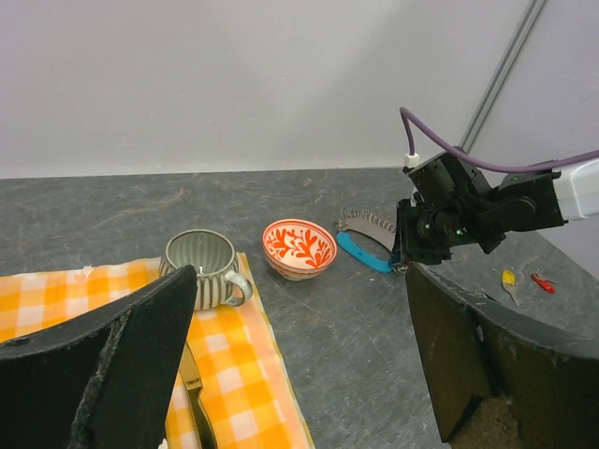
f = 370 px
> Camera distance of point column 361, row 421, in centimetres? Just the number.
41.7
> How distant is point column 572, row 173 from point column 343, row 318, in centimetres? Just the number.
32.7
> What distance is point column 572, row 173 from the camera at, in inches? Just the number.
14.2
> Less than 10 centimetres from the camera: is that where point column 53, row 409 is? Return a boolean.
true
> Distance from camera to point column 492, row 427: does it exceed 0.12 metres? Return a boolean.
false
